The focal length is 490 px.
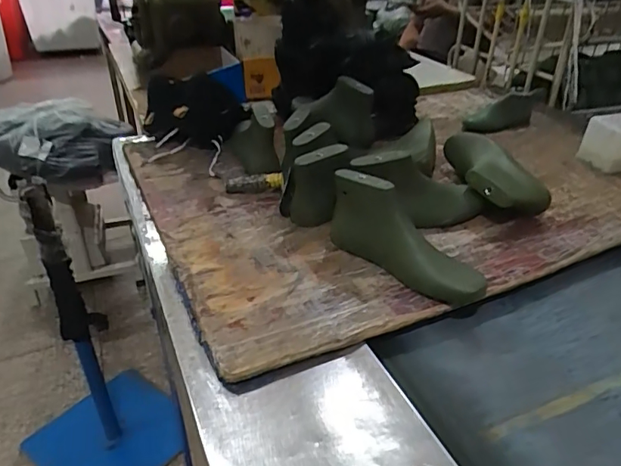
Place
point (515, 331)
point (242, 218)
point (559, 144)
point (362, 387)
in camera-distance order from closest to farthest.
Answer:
point (362, 387), point (515, 331), point (242, 218), point (559, 144)

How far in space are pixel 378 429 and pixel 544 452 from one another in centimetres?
19.3

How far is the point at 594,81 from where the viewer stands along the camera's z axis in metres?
1.611

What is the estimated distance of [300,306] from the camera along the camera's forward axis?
70.9cm

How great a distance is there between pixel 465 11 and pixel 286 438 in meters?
1.529

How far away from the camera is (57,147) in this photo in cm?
155.4

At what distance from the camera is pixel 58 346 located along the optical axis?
1614 mm

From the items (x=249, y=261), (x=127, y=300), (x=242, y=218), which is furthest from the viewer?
(x=127, y=300)

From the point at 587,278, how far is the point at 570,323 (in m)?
0.135

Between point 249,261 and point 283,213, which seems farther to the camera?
point 283,213

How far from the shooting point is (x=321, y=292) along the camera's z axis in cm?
73.6

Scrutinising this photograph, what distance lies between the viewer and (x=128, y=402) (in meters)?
1.441

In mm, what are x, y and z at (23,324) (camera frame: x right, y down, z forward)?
(-982, 314, 1698)

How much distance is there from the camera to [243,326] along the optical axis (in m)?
0.672

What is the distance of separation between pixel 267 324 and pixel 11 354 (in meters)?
1.283

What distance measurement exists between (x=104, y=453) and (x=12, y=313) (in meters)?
0.745

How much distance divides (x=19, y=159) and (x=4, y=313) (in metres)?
0.577

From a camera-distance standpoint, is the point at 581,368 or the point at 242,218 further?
the point at 242,218

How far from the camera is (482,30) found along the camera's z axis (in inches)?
62.42

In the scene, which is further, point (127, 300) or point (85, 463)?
point (127, 300)

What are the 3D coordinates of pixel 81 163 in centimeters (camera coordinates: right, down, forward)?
(-71.5, -21.6, 155.0)

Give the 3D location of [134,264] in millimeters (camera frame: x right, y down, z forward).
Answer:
(-665, 119, 1873)

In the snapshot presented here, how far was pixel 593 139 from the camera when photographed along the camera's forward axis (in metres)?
1.073
